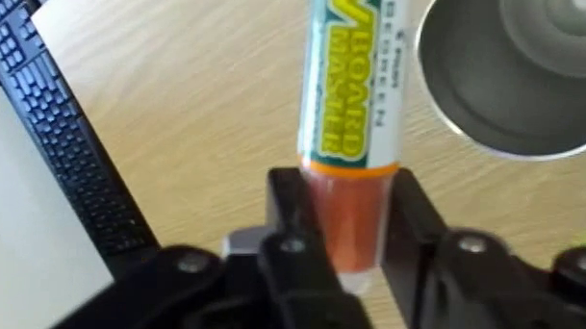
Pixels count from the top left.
Input: Looking at this photo, what's the depth of the spot at pixel <470, 197> in inches? Tell me briefly.
Output: Approximately 18.4 inches.
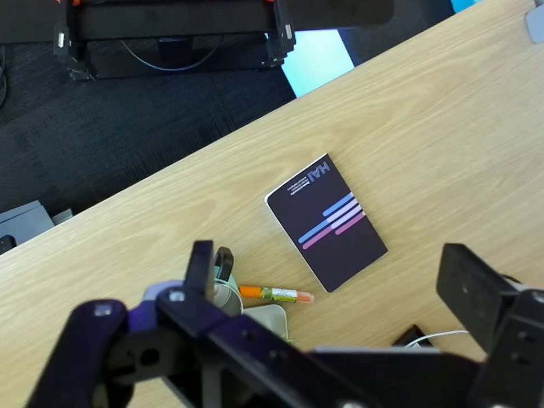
Input: Looking at this photo, what's the depth of the spot at pixel <43, 168> in inches? Tell me briefly.
Output: Approximately 52.1 inches.
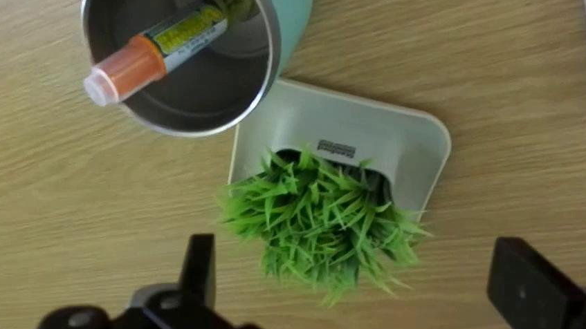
Input: Looking at this photo, what's the depth of the spot at pixel <492, 268> in inches? Tell me briefly.
Output: Approximately 6.4 inches.
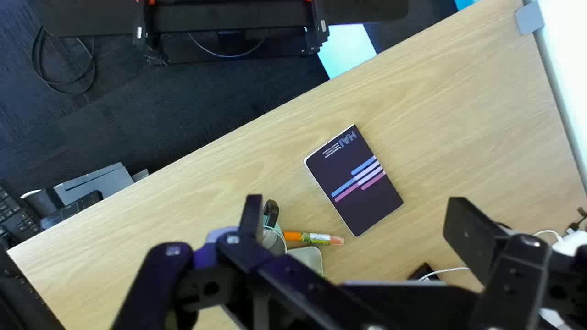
Input: Looking at this photo, what's the depth of the spot at pixel <58, 212> in inches? Tell me briefly.
Output: Approximately 28.6 inches.
